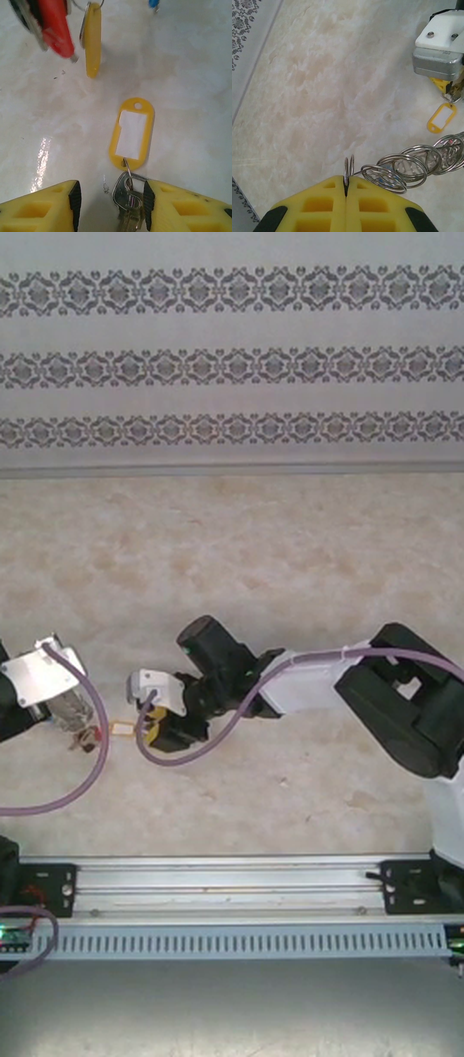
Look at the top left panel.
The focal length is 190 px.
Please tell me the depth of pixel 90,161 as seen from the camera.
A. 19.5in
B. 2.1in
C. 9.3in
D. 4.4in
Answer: D. 4.4in
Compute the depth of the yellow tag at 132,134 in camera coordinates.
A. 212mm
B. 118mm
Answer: B. 118mm
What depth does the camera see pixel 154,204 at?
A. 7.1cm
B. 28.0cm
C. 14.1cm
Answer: A. 7.1cm
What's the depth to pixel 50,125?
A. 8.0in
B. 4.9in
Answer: B. 4.9in
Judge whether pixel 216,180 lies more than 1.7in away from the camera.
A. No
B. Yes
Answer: B. Yes
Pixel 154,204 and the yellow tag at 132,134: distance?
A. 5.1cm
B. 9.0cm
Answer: A. 5.1cm
